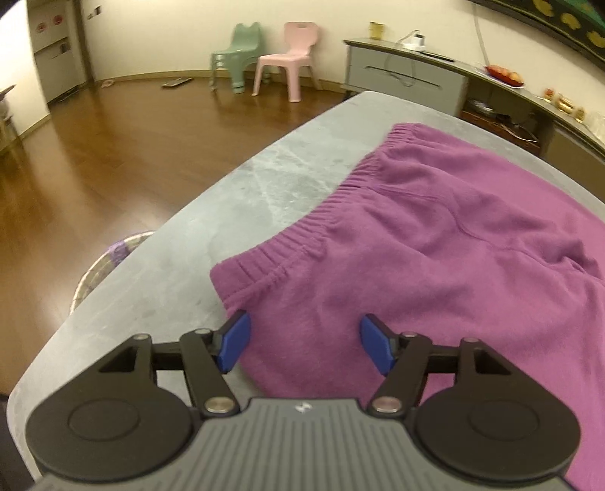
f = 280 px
Weighing the spot at pixel (198, 69) against the spot at pixel (182, 138) for camera distance, the nearer is the spot at pixel (182, 138).
The real-world distance between the spot at pixel (182, 138) and the spot at pixel (316, 161) is approximately 140.7 centimeters.
The spot at pixel (117, 217) has a depth from the camera of 97.6 centimeters.
For the spot at pixel (160, 147) versus the spot at pixel (276, 220), closer to the camera is the spot at pixel (276, 220).
From where the picture was taken, the spot at pixel (483, 145) is about 36.3 centimeters away.
